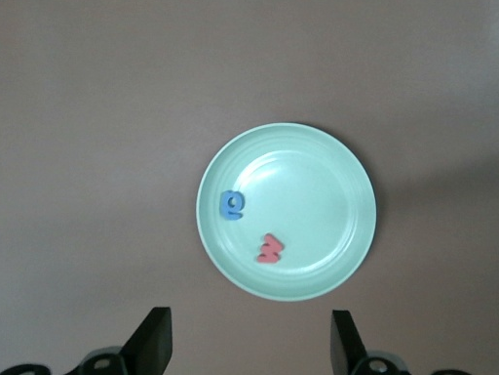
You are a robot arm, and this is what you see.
How wide should I open the fingers to get around the blue letter, in millimeters? Tell me briefly.
Answer: I'd put it at 29 mm.
